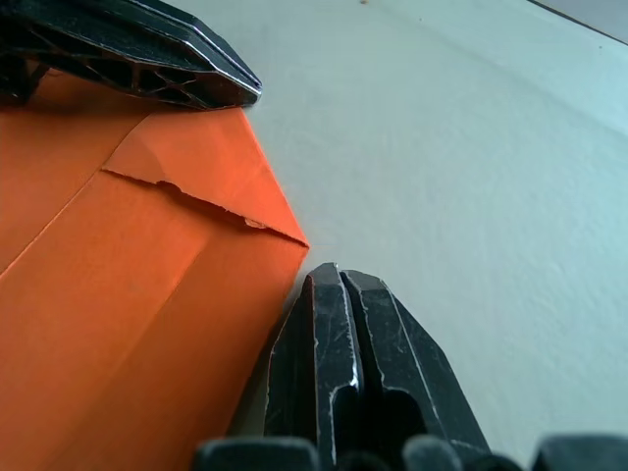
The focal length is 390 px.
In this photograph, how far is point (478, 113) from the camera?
0.140 metres

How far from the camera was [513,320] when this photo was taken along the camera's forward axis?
0.326 feet

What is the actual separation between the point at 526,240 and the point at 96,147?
137mm

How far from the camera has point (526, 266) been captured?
108 mm

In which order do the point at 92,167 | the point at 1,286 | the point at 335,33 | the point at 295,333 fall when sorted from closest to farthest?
the point at 295,333, the point at 1,286, the point at 92,167, the point at 335,33

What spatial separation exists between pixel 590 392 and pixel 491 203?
0.056m

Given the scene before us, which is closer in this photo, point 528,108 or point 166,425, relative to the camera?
point 166,425

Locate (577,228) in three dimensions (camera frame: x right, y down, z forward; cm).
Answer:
(8.0, -0.2, 11.6)

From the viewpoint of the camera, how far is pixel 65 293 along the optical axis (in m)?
0.098

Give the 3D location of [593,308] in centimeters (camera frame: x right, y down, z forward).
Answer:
(7.5, 2.0, 10.2)

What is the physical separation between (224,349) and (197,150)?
0.066 m

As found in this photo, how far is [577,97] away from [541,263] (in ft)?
0.267

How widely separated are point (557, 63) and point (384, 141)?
9.0cm

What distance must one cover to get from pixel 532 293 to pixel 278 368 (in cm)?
7.8

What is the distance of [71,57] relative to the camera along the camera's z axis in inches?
4.30

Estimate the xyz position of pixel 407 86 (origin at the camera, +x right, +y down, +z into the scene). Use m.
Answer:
(0.035, -0.056, 0.146)

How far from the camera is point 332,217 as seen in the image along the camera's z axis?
11.6 centimetres

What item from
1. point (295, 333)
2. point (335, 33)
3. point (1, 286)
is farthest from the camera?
point (335, 33)

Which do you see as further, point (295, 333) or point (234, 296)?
point (234, 296)

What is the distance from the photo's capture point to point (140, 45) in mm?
111

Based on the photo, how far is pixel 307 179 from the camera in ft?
0.404

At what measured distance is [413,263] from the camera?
10.8 cm
